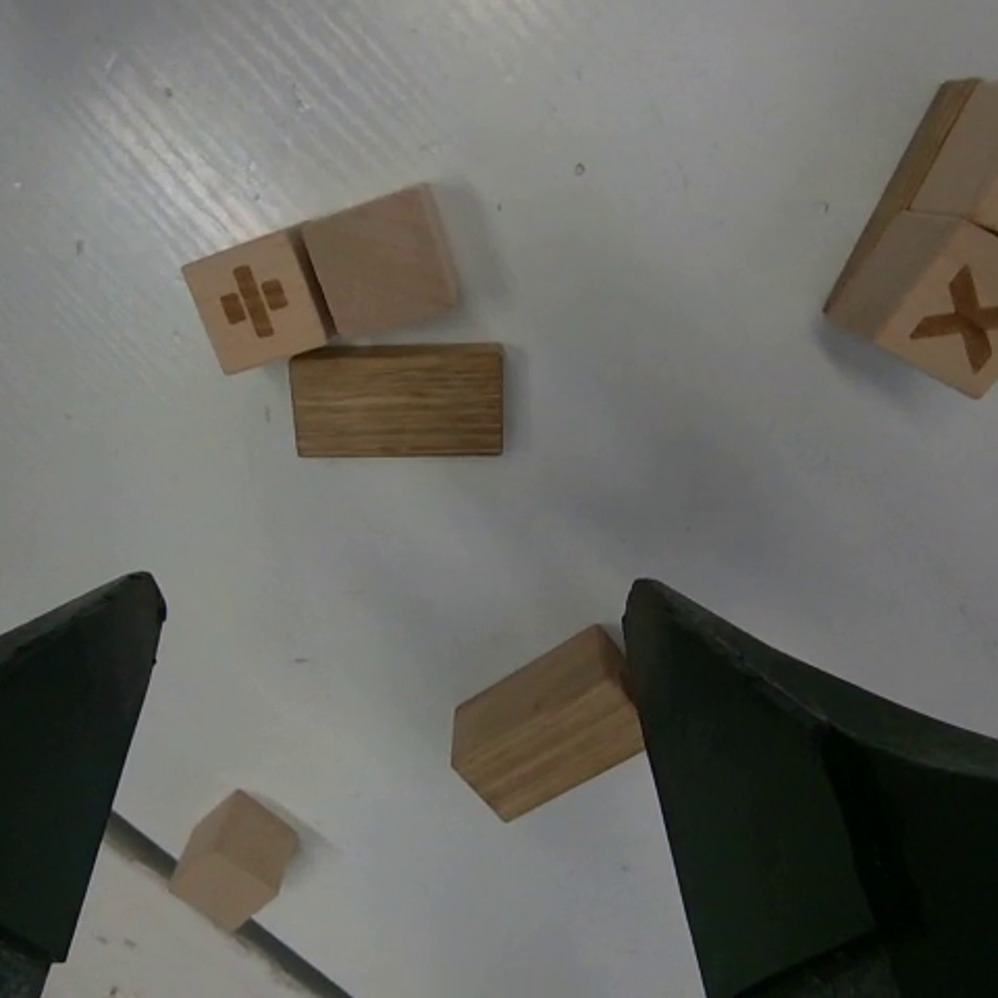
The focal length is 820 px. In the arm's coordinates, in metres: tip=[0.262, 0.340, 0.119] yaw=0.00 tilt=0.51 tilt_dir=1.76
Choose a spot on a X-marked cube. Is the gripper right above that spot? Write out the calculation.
X-marked cube: at (256, 292)
Going straight down, the gripper lands at: (435, 445)
Error right in the picture ~ -0.044 m
Error up in the picture ~ 0.044 m
Picture right, in the arm's axes = (cos(yaw), sin(yaw)) = (cos(0.00), sin(0.00)) = (1.000, 0.000)
Picture up, in the arm's axes = (-sin(yaw), cos(yaw)) = (0.000, 1.000)
Move = error right * picture right + error up * picture up = -0.044 * (1.000, 0.000) + 0.044 * (0.000, 1.000) = (-0.044, 0.044) m
Goal = tip + move = (0.262, 0.340) + (-0.044, 0.044) = (0.218, 0.384) m
Length of the move = sqrt((-0.044)**2 + 0.044**2) = 0.062 m
Lined up (within 0.02 m)? 0.062 >= 0.02, so no
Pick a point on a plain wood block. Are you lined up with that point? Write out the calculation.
Plain wood block: at (547, 728)
Going straight down, the gripper lands at: (435, 445)
Error right in the picture ~ 0.036 m
Error up in the picture ~ -0.085 m
Picture right, in the arm's axes = (cos(yaw), sin(yaw)) = (cos(0.00), sin(0.00)) = (1.000, 0.000)
Picture up, in the arm's axes = (-sin(yaw), cos(yaw)) = (0.000, 1.000)
Move = error right * picture right + error up * picture up = 0.036 * (1.000, 0.000) + (-0.085) * (0.000, 1.000) = (0.036, -0.085) m
Goal = tip + move = (0.262, 0.340) + (0.036, -0.085) = (0.298, 0.255) m
Length of the move = sqrt(0.036**2 + (-0.085)**2) = 0.092 m
Lined up (within 0.02 m)? 0.092 >= 0.02, so no
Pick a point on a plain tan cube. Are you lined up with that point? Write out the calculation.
Plain tan cube: at (242, 847)
Going straight down, the gripper lands at: (435, 445)
Error right in the picture ~ -0.070 m
Error up in the picture ~ -0.158 m
Picture right, in the arm's axes = (cos(yaw), sin(yaw)) = (cos(0.00), sin(0.00)) = (1.000, 0.000)
Picture up, in the arm's axes = (-sin(yaw), cos(yaw)) = (0.000, 1.000)
Move = error right * picture right + error up * picture up = -0.070 * (1.000, 0.000) + (-0.158) * (0.000, 1.000) = (-0.070, -0.158) m
Goal = tip + move = (0.262, 0.340) + (-0.070, -0.158) = (0.192, 0.182) m
Length of the move = sqrt((-0.070)**2 + (-0.158)**2) = 0.173 m
Lined up (within 0.02 m)? 0.173 >= 0.02, so no
